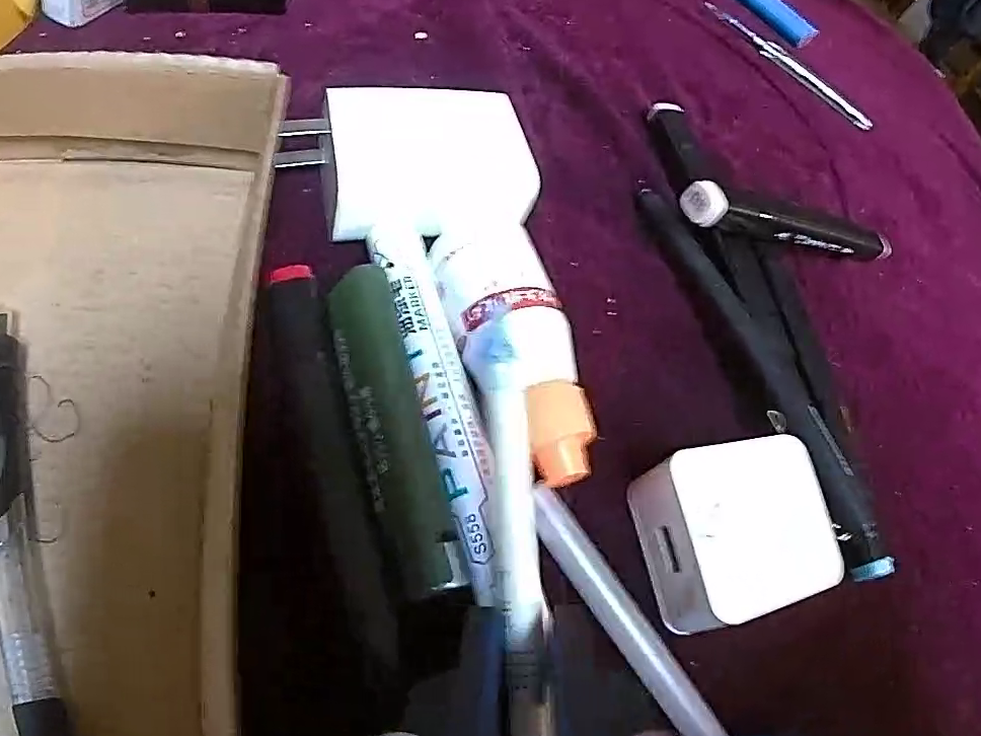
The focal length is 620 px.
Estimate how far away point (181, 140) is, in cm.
13.9
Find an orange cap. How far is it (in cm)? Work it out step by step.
Pixel: (558, 412)
Edge pixels: (550, 382), (573, 483)
Apparent size = sqrt((573 - 550)^2 + (483 - 382)^2) = 104 px
Real size: about 2.4 cm
Depth = focal length * real size / apparent size = 620 * 2.4 / 104 = 14.3 cm
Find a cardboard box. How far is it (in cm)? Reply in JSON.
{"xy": [91, 197], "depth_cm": 13.4}
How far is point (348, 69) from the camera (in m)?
0.192
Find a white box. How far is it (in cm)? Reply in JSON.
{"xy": [733, 521], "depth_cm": 15.1}
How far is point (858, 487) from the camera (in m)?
0.170
